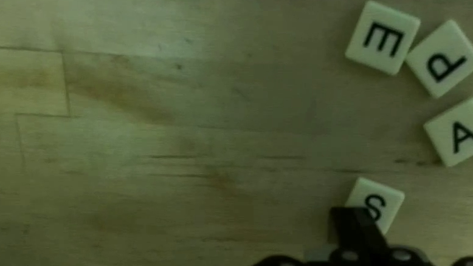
What gripper opening do I need for the tile located at (x=386, y=28)?
(1) 1.9 centimetres (2) 3.9 centimetres
1

Please report the distance between the lens and the tile located at (x=386, y=28).
(1) 14.4 centimetres (2) 6.7 centimetres
1

